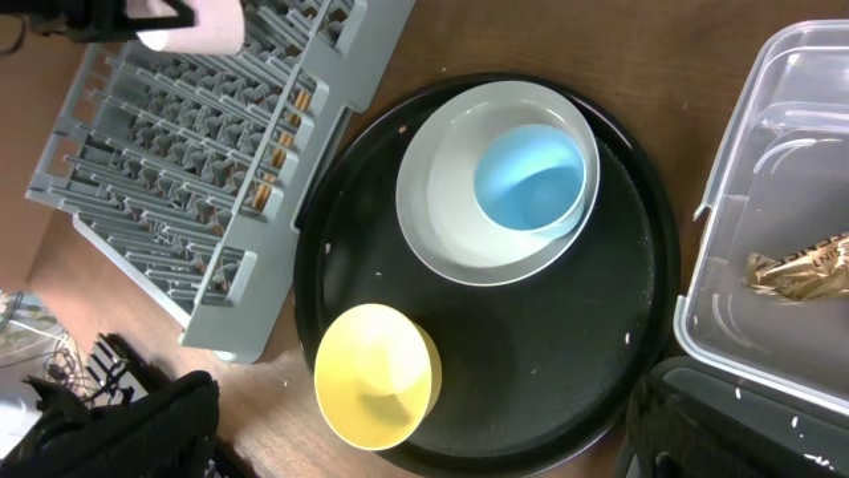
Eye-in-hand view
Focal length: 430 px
Would the gripper have to move left or right to meet the gold-brown wrapper at (803, 267)? Use a full sentence.
Answer: Measured against the claw, the gold-brown wrapper at (803, 267) lies right.
I need the approach-axis distance from the fingertips to the gold-brown wrapper at (803, 267). Use a full sentence.
Answer: The fingertips would draw even with the gold-brown wrapper at (803, 267) after a forward move of 16.3 cm.
